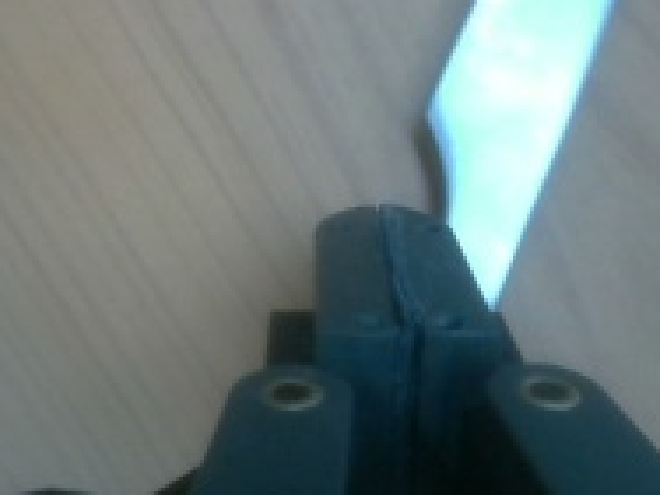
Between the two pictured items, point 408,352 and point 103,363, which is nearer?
point 408,352

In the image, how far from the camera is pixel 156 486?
0.368ft

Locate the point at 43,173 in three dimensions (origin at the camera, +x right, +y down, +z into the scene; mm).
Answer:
(-44, -11, 115)

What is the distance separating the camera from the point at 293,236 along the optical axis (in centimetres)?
11.9

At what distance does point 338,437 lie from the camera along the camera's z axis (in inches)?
2.53

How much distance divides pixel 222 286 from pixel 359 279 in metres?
0.038

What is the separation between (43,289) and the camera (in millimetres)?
113

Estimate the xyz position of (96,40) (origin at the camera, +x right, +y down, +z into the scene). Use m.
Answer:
(-0.037, -0.033, 0.118)

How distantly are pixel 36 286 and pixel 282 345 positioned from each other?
49mm

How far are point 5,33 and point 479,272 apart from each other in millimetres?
83

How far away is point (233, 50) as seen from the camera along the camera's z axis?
0.121 metres

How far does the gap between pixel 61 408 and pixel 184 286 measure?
2.5cm

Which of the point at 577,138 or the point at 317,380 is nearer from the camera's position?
the point at 317,380

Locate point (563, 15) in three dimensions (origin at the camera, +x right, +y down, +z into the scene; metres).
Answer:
(0.039, -0.039, 0.127)

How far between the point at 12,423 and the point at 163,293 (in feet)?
0.093

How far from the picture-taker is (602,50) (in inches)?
5.08

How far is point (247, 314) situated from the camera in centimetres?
11.7

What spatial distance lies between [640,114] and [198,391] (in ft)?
0.279

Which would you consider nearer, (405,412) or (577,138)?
(405,412)

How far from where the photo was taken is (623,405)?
12.2 centimetres

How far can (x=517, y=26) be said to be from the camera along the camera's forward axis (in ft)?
0.407
